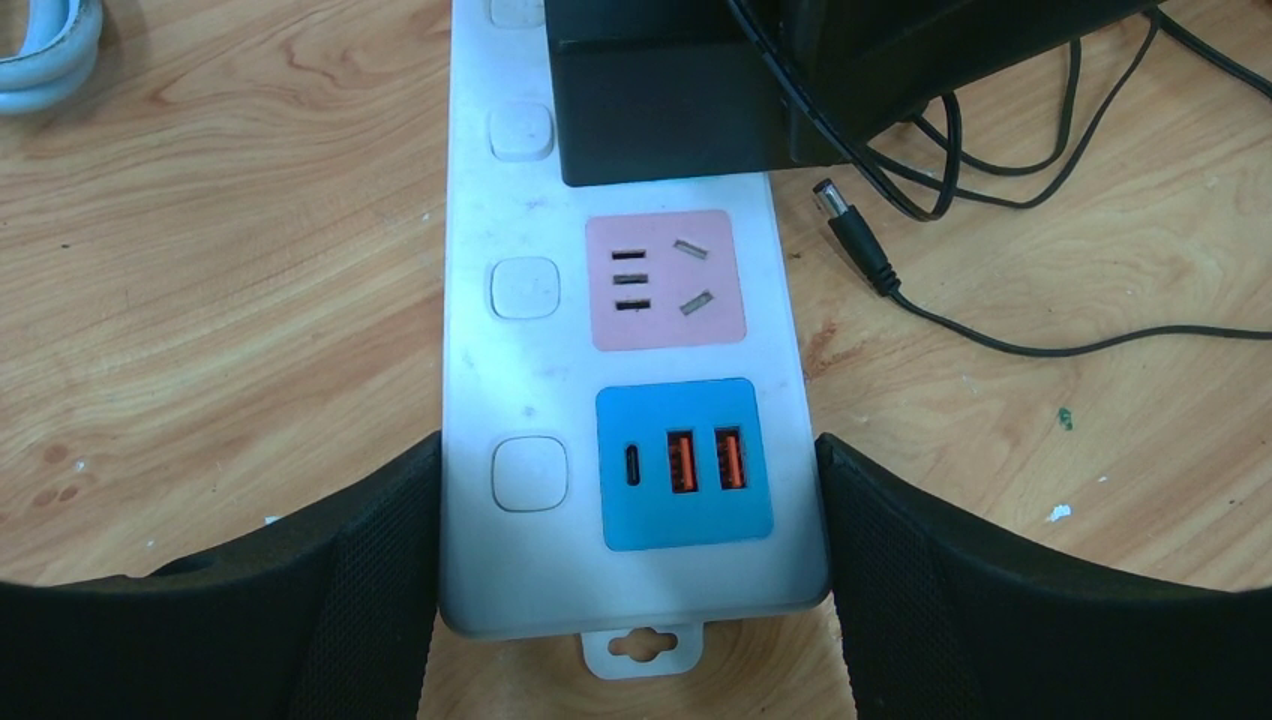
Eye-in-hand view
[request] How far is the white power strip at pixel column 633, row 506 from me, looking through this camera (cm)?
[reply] 12.8 centimetres
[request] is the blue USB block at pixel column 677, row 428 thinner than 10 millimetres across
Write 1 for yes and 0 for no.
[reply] 0
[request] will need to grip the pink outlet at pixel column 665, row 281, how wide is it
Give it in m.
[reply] 0.033 metres
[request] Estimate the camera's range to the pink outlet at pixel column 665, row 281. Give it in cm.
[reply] 14.5 centimetres
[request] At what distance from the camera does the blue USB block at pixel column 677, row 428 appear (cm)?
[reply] 13.4 centimetres
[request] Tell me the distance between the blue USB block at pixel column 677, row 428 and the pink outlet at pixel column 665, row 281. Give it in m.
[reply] 0.034 metres
